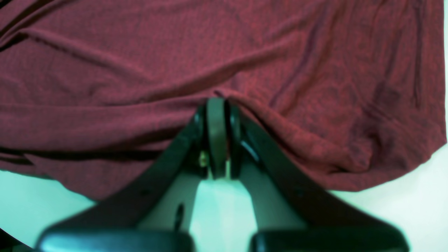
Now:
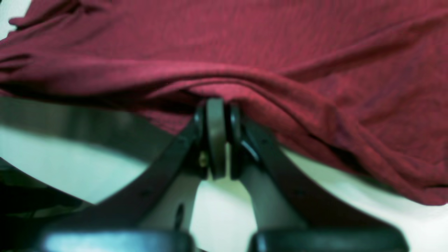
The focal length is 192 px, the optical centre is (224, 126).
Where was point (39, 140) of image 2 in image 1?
out of view
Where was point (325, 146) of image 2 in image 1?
hidden
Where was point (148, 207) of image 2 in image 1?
on the gripper
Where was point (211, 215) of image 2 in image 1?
hidden
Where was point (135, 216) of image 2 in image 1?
on the gripper
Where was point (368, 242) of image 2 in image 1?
on the gripper
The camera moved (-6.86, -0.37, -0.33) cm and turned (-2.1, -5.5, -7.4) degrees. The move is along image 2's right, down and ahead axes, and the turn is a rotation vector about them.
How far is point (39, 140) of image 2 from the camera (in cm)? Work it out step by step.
In image 1: out of view, so can't triangulate
Estimated depth ≈ 24.9 cm
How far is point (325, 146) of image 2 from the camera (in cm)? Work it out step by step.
In image 1: hidden, so can't triangulate
Estimated depth ≈ 15.5 cm
